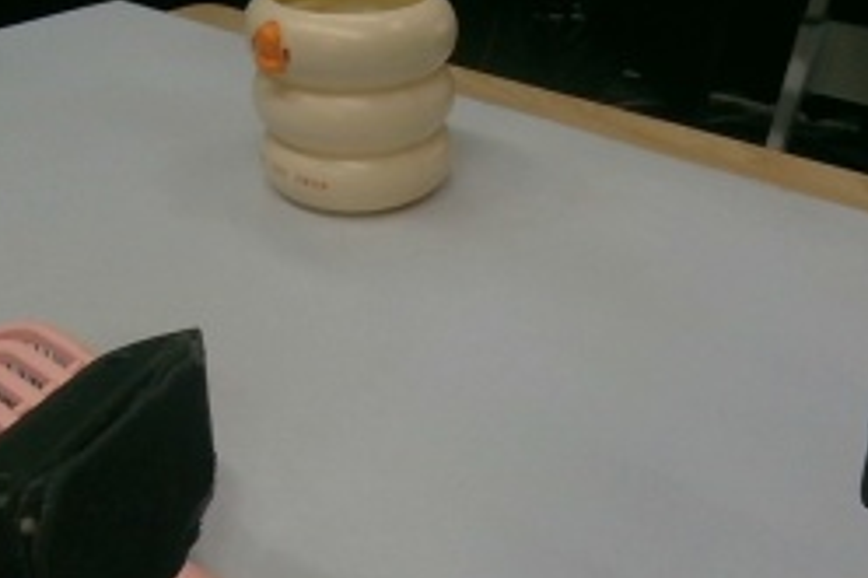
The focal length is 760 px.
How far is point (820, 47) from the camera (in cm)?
158.0
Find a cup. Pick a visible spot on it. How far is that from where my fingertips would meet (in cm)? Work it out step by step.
Where the fingertips would meet: pixel (521, 372), depth ≈ 11.2 cm
Cup: pixel (351, 29), depth ≈ 33.3 cm
Ahead = object depth − fingertip depth = 33.3 − 11.2 = 22.1 cm
Right of the fingertips ≈ -5.7 cm
Down from the fingertips ≈ -13.7 cm
Distance = √(ahead² + right² + down²) = √(22.1² + (-5.7)² + (-13.7)²) = 26.6 cm
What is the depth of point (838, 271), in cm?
36.3
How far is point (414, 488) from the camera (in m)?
0.251
